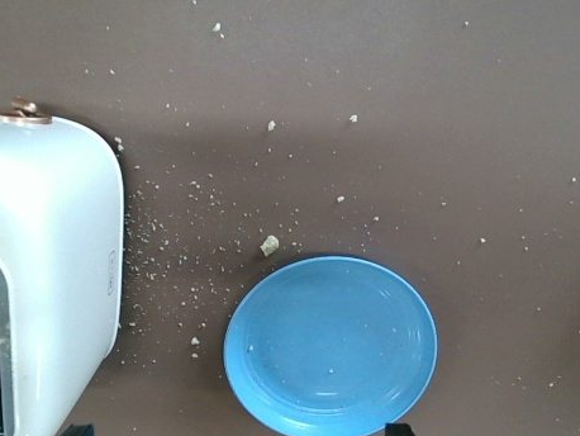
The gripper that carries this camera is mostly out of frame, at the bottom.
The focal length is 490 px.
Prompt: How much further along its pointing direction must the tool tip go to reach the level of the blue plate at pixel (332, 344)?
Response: 30.6 cm

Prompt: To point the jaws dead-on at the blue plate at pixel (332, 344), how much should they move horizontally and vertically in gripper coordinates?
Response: right by 6.8 cm, down by 5.6 cm

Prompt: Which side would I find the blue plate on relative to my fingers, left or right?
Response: right

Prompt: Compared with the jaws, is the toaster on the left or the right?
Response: left

